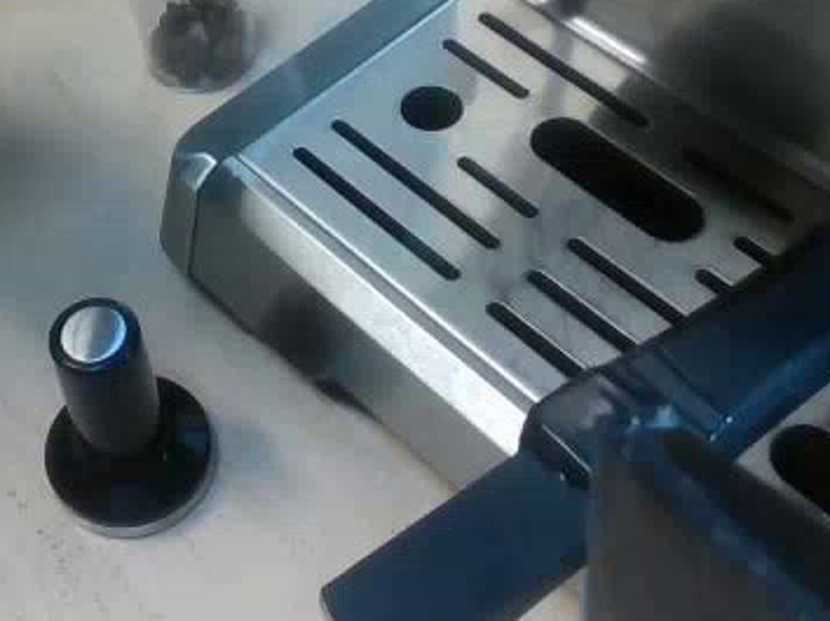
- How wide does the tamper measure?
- That'd be about 4.5 cm.
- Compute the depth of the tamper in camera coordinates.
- Its depth is about 39.9 cm.
